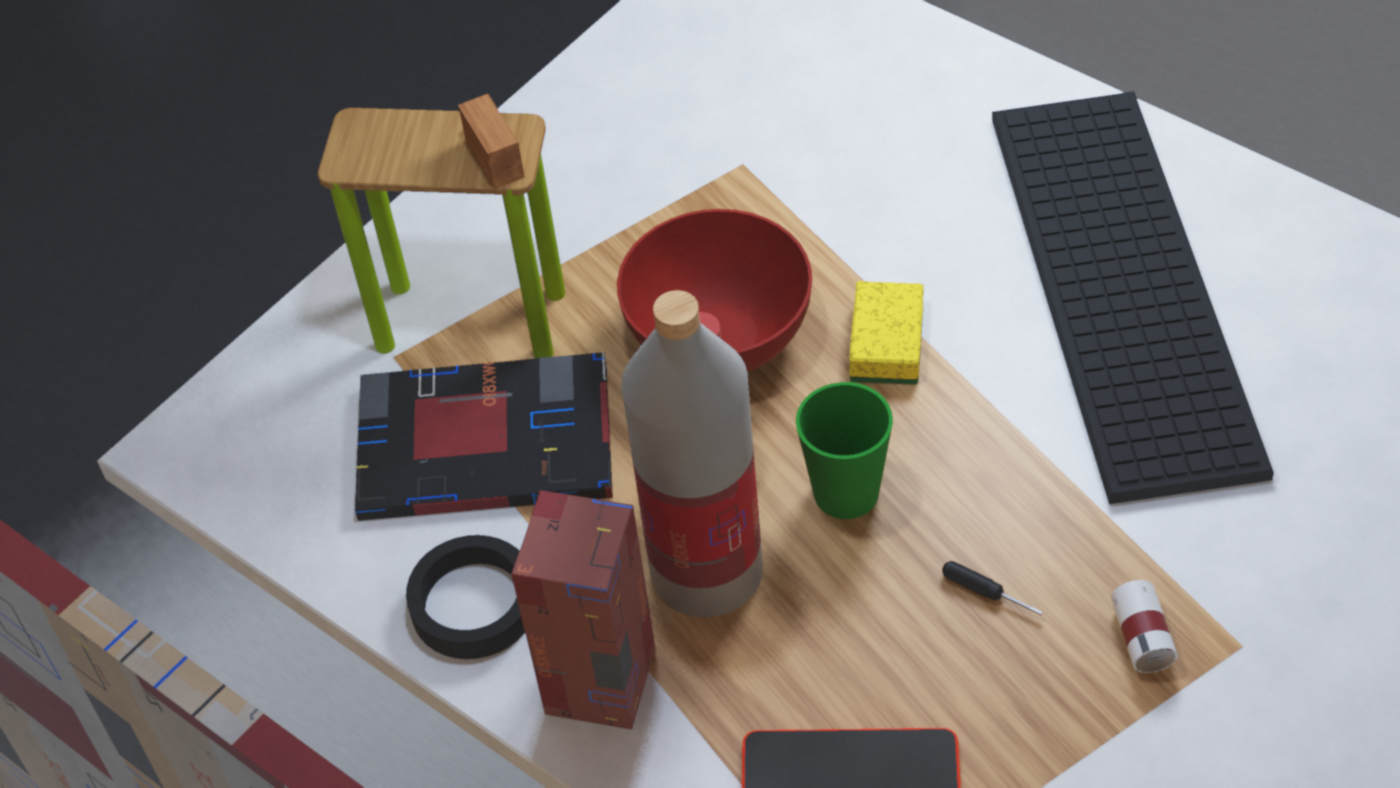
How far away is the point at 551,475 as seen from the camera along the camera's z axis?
5.843 ft

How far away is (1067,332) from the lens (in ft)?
6.028

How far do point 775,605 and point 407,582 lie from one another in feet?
0.928

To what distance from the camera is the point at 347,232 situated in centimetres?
177.4

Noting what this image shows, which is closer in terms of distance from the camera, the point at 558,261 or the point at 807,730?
the point at 807,730

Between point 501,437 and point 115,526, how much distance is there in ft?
3.209

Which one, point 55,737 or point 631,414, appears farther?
point 631,414

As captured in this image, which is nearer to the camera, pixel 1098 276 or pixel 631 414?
pixel 631 414

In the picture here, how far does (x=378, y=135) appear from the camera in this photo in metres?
1.759

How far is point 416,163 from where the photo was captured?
173.7 centimetres

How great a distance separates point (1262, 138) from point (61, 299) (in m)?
1.558

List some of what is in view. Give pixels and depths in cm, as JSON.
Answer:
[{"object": "keyboard", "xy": [1128, 301], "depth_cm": 185.0}, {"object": "block", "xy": [491, 141], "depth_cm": 169.2}]

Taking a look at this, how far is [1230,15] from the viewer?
9.962 ft

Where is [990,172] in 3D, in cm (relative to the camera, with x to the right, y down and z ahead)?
(25.7, -19.6, 197.5)

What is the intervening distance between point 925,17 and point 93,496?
1.183 metres

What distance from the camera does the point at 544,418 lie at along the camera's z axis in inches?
71.57

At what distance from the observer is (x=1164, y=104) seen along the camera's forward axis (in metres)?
2.939

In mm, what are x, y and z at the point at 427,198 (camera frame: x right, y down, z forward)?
(-244, -175, 2003)
